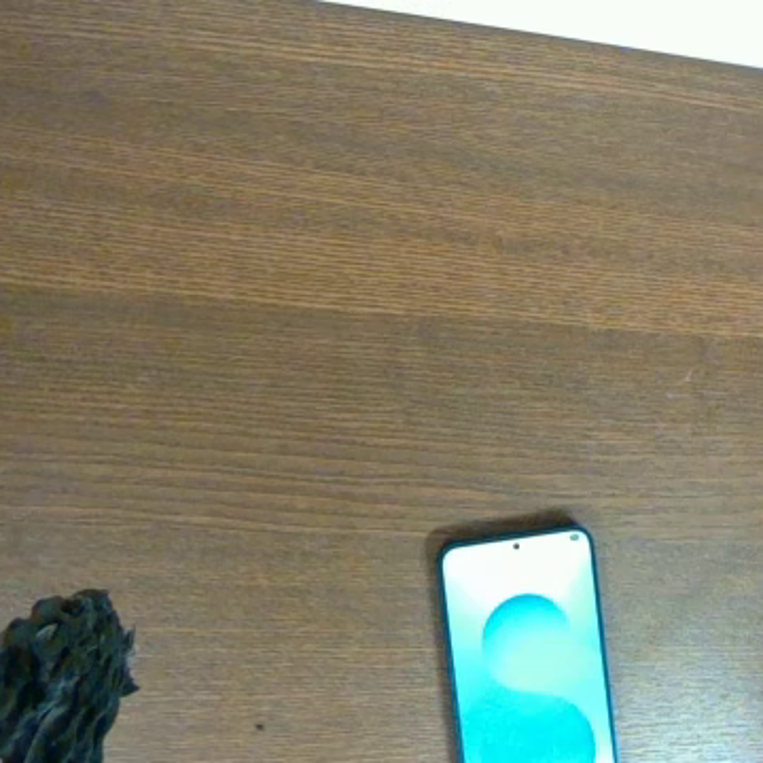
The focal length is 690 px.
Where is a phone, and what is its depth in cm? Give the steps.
Location: (520, 579)
Endpoints: (451, 659), (602, 643)
Size in pixels = sqrt((602 - 451)**2 + (659 - 643)**2) = 152 px
Physical size ~ 7.4 cm
Distance = focal length * physical size / size in pixels = 690 * 7.4 / 152 = 33.6 cm
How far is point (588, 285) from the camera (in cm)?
34.9
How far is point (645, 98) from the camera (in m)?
0.361
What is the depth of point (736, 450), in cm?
35.9
